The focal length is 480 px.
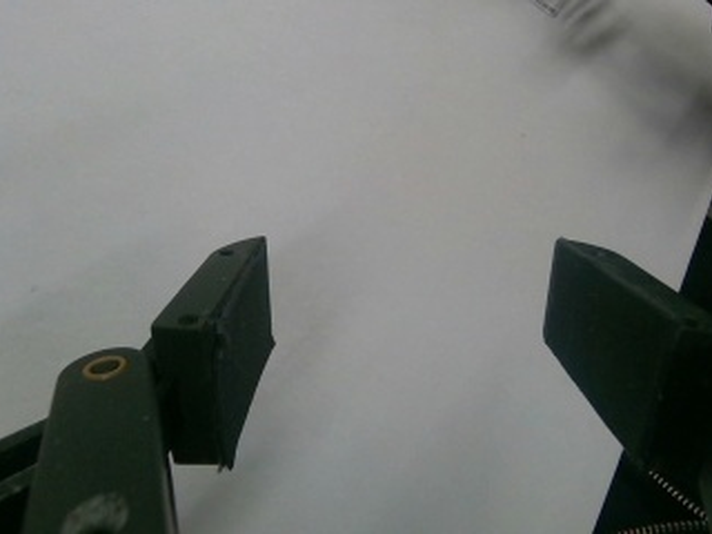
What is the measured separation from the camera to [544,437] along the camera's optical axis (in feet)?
0.594

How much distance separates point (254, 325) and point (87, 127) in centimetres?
12.3

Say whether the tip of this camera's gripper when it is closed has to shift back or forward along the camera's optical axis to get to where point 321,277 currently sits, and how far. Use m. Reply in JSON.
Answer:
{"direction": "forward", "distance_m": 0.066}

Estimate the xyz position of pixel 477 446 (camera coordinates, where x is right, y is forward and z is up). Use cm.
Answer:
(4.3, 17.0, -6.3)

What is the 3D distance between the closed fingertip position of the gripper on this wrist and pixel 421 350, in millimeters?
74

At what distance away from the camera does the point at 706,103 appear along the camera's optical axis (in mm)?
359

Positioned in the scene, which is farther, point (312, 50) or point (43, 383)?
point (312, 50)

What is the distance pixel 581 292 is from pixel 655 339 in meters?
0.021

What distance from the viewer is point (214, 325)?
71mm

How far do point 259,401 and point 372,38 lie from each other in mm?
192

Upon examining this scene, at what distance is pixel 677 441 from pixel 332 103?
0.187 meters

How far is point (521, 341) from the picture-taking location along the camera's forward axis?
0.197 metres

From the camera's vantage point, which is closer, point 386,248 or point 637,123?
point 386,248

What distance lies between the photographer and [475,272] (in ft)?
0.670

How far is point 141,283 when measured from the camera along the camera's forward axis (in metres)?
0.153

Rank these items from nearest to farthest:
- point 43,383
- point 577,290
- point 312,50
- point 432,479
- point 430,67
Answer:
point 577,290 → point 43,383 → point 432,479 → point 312,50 → point 430,67

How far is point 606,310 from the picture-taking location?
0.085m

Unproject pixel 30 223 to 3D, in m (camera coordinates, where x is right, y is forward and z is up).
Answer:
(-0.101, 0.149, 0.013)

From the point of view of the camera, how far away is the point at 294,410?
15.3cm

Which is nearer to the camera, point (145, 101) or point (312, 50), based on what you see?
point (145, 101)

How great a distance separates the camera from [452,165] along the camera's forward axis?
22.9 centimetres

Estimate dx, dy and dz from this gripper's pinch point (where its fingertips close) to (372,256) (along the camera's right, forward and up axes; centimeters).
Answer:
(-0.4, 7.8, 0.6)

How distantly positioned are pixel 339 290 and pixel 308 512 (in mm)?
74

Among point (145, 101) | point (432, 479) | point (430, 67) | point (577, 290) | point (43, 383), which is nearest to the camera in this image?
point (577, 290)

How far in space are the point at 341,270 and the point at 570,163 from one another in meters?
0.159

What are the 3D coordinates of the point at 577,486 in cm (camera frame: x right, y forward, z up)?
(8.2, 17.7, -8.1)

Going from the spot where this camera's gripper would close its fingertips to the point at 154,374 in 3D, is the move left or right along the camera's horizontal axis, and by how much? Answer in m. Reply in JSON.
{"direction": "left", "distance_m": 0.040}
